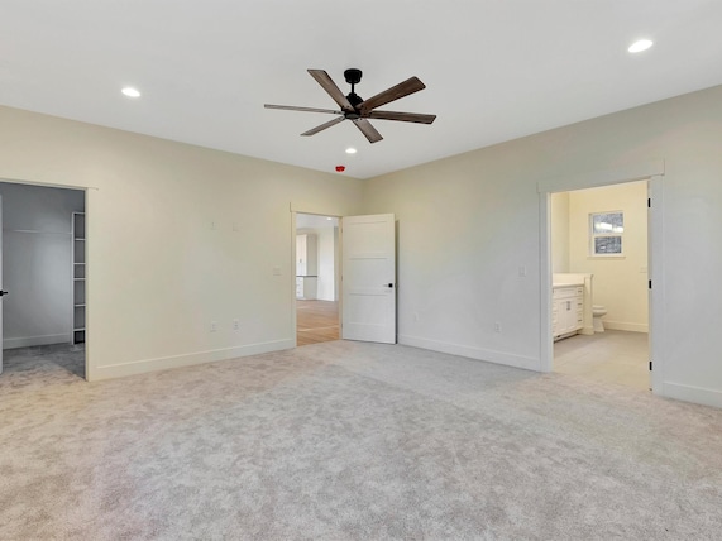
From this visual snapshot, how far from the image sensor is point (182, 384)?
370cm

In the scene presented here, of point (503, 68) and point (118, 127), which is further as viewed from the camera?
point (118, 127)

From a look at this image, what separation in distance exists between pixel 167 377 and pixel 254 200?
2455mm

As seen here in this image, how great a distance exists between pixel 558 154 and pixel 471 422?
301 cm

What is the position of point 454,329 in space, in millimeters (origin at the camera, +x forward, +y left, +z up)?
(5053, -1271, -802)

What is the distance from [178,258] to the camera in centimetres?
438

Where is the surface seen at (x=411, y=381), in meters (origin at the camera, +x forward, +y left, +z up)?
(3.85, -0.52, -1.15)

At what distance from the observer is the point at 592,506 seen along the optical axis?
72.7 inches

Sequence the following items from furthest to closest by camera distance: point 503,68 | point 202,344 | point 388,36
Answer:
point 202,344, point 503,68, point 388,36

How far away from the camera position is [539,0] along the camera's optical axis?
6.92 ft

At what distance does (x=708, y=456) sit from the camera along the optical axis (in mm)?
2330

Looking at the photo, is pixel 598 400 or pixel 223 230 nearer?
pixel 598 400

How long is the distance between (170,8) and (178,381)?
3.27m

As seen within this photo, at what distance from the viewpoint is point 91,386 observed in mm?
3641

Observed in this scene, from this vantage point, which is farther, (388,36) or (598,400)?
(598,400)

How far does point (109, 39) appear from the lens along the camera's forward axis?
241cm

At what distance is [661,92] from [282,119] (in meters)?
3.44

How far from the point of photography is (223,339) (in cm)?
472

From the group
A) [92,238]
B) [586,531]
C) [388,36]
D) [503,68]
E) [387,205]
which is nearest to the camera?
[586,531]

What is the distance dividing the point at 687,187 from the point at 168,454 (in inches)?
181

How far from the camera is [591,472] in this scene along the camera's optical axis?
2153 mm

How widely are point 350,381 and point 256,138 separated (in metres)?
2.96

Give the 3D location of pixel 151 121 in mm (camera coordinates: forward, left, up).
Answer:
(3763, 2167, 1532)
